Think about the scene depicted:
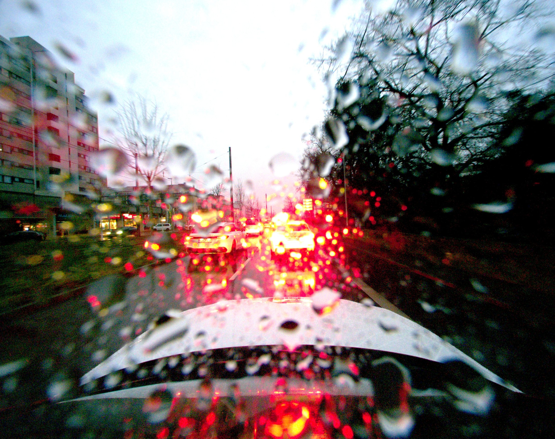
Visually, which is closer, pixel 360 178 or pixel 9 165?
pixel 360 178

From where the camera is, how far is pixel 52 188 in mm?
42769

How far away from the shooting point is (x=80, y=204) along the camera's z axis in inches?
1473

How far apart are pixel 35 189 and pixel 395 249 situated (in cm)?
6373

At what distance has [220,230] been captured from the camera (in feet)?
26.2

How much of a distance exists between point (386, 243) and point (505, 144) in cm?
529

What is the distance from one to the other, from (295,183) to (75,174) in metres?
50.3

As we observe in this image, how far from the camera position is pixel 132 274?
5910 millimetres

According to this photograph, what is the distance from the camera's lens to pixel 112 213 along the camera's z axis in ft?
129

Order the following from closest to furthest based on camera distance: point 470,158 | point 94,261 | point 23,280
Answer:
point 23,280 → point 94,261 → point 470,158

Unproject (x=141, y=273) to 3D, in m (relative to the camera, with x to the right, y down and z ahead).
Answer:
(-4.18, 1.62, 6.22)

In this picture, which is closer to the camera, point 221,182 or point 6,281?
point 6,281

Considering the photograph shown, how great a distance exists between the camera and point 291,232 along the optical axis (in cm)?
797

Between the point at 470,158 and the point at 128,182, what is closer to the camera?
the point at 128,182

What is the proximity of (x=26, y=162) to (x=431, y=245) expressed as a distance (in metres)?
64.9

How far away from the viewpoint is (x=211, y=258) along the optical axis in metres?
7.72

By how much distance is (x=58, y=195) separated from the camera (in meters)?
41.4

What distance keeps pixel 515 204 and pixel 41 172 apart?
6722cm

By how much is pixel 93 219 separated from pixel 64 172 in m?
14.2

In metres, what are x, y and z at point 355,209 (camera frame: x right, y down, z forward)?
(6.57, -0.73, 18.48)

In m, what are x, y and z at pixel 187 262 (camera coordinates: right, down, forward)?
(-3.40, 1.59, 7.53)

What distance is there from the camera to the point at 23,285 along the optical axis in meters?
4.80

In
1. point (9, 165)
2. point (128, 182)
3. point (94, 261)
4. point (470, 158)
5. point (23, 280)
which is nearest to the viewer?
point (23, 280)
